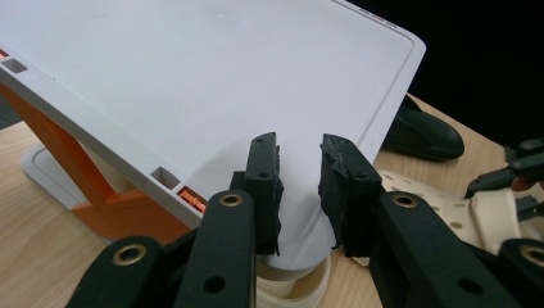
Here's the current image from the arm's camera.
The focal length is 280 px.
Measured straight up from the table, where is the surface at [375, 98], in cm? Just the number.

17.0

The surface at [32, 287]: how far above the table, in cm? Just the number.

0.0

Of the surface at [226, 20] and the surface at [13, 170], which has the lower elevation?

surface at [13, 170]

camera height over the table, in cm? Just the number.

26.0

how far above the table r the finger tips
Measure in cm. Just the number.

17.7

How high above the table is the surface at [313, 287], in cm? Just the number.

6.4

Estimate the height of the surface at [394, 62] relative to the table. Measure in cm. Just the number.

17.0

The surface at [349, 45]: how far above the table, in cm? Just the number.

17.0

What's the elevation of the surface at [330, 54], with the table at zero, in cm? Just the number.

16.9

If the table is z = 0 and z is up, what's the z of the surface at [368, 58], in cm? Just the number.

17.0

